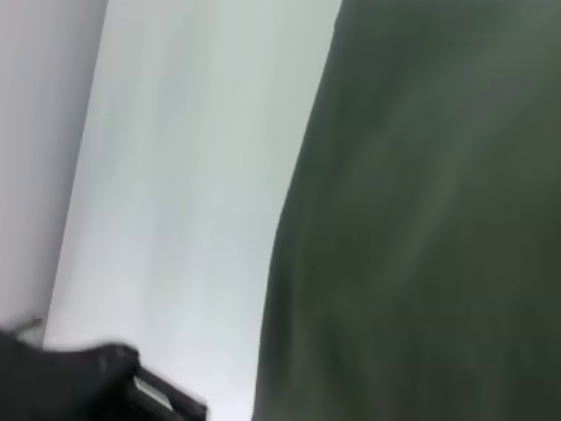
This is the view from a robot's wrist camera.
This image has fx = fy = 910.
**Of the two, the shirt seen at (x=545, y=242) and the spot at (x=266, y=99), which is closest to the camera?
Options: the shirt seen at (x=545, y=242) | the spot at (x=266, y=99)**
the shirt seen at (x=545, y=242)

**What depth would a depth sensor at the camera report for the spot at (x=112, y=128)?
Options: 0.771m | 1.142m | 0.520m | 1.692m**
0.771m

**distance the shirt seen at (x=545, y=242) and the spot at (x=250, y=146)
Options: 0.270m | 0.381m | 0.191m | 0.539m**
0.270m

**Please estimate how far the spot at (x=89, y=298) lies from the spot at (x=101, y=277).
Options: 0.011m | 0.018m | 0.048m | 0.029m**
0.029m

